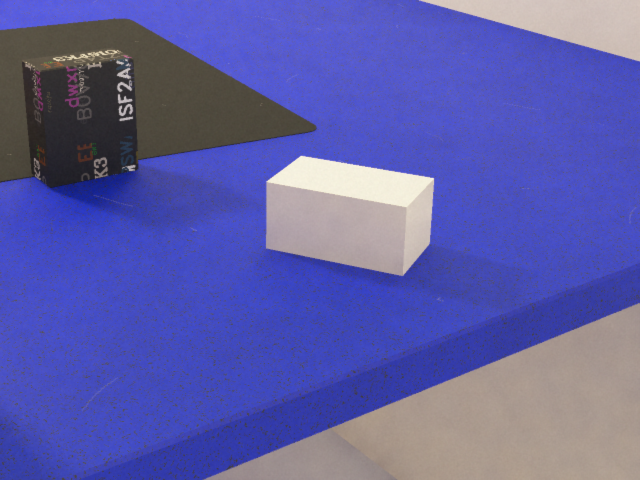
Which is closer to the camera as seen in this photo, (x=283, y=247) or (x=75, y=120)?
(x=283, y=247)

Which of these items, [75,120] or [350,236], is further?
[75,120]

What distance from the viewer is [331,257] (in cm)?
66.3

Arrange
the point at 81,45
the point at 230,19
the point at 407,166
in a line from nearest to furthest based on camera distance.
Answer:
1. the point at 407,166
2. the point at 81,45
3. the point at 230,19

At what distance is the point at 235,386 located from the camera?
1.749ft

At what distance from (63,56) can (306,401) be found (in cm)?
34.5

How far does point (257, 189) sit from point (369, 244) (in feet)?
0.471

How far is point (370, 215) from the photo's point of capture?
642 millimetres

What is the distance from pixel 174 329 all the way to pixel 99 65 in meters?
0.243

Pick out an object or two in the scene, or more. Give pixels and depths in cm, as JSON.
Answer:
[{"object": "block", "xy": [349, 214], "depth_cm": 64.7}]

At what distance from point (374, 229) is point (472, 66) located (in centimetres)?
47.5

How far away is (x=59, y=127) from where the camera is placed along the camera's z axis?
746 mm

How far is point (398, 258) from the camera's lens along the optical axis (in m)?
0.645

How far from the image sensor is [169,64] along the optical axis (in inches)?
41.45

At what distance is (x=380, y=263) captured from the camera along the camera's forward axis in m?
0.651

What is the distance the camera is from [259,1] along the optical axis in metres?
1.320

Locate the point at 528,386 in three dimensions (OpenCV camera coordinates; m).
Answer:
(0.253, 0.178, 1.348)

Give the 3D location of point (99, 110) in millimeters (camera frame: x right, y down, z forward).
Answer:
(-150, -88, 759)
